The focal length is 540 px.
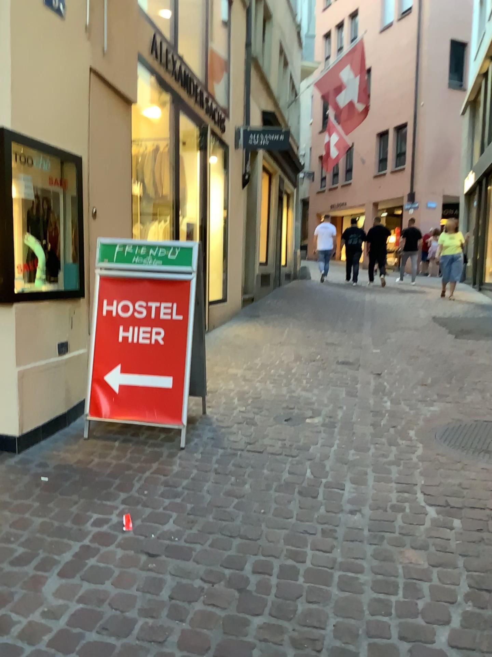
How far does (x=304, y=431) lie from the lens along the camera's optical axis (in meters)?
3.35

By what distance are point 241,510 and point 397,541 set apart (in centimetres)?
66

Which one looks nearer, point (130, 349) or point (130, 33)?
point (130, 349)

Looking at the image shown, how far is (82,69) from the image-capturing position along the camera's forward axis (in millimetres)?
3396

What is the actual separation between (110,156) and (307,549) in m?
2.86

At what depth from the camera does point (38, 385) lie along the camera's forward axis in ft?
10.2

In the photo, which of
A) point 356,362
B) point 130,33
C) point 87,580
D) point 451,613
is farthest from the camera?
point 356,362

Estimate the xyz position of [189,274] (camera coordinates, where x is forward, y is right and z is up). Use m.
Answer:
(3.18, -0.32, 0.27)

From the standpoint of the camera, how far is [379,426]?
3445mm

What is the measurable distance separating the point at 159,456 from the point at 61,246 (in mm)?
1458

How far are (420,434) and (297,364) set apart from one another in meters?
1.69

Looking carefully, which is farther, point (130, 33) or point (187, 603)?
point (130, 33)

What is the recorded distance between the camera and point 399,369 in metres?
4.74

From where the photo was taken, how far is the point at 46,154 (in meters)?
3.20

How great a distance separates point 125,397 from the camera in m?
3.19

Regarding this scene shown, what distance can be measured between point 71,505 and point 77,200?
1996mm

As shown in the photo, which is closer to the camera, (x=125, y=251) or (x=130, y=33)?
(x=125, y=251)

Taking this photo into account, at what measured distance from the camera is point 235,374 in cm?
450

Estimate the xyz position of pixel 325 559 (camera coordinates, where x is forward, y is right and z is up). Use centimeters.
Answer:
(204, 30, -89)

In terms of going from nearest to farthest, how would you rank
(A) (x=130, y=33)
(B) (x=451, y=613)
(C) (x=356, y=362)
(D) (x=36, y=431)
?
(B) (x=451, y=613), (D) (x=36, y=431), (A) (x=130, y=33), (C) (x=356, y=362)

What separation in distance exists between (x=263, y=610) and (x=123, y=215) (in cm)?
294

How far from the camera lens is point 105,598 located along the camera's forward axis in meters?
1.79

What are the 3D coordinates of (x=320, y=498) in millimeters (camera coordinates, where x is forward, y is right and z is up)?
(2512, 348, -813)
